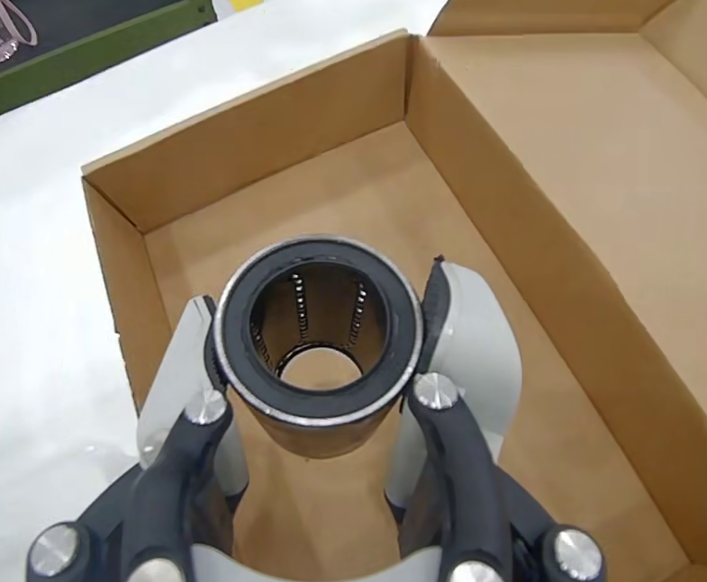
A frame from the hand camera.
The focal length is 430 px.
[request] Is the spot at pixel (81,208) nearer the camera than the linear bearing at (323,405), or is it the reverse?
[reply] The linear bearing at (323,405).
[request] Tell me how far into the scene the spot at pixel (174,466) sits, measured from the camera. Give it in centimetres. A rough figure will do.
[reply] About 8 centimetres.
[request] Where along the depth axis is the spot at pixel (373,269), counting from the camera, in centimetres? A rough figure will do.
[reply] About 12 centimetres.
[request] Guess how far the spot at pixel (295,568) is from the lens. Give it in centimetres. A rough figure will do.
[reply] About 21 centimetres.
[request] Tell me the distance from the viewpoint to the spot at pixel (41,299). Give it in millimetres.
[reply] About 285 millimetres.
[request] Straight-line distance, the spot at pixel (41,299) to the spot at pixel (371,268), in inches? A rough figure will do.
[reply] About 11 inches.
